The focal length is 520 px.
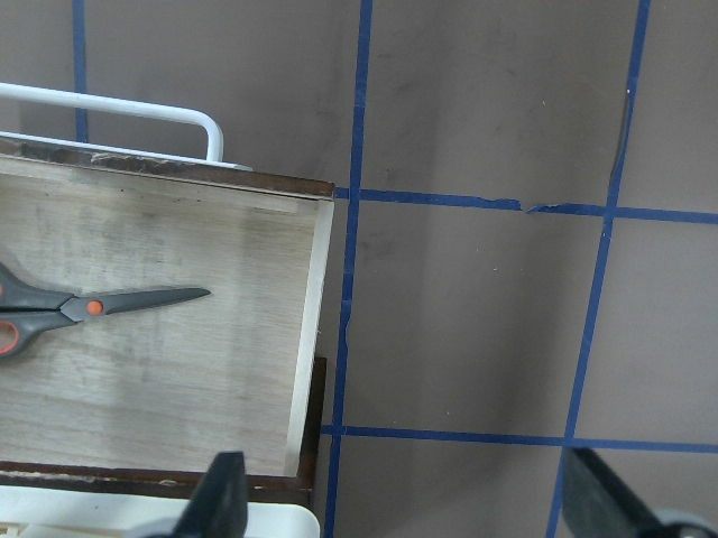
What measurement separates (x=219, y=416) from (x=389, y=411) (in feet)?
0.67

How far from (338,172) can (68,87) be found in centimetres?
24.5

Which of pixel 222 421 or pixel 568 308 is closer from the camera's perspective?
pixel 222 421

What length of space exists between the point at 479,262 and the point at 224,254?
243mm

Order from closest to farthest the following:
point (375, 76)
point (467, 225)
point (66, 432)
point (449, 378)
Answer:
point (66, 432)
point (375, 76)
point (467, 225)
point (449, 378)

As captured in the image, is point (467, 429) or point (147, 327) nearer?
point (147, 327)

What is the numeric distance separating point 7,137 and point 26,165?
1.8 centimetres

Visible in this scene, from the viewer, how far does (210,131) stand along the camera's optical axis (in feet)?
1.05

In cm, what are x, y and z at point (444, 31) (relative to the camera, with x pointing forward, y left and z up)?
(44.4, -6.8, 20.1)

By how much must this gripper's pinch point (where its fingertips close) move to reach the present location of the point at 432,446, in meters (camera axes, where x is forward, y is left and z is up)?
(0.372, -0.058, -0.126)

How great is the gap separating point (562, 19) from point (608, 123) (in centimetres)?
9.9

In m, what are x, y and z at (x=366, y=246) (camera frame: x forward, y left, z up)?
(0.484, -0.001, 0.018)

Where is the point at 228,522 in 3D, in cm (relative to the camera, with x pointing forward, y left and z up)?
(12.6, 3.3, -6.3)

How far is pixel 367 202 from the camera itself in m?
0.48

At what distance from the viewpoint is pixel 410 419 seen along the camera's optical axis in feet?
1.72

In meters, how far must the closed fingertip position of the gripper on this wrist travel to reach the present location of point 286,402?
0.23

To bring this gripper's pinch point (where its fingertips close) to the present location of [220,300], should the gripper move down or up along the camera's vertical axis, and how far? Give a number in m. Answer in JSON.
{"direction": "up", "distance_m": 0.035}

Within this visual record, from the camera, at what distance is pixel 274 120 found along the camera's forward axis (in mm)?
459

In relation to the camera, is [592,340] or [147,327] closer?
[147,327]

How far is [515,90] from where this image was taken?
456mm

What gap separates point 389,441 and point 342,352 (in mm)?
107

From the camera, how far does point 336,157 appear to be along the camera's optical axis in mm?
466

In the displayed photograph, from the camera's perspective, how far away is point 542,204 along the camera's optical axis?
47.9cm

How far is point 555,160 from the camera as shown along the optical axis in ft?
1.54

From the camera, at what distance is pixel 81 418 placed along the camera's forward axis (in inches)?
14.62

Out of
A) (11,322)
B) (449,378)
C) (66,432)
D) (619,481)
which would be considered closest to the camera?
(619,481)

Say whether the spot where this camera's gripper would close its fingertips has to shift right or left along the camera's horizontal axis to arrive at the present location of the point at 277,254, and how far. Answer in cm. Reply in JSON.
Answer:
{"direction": "left", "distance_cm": 7.2}
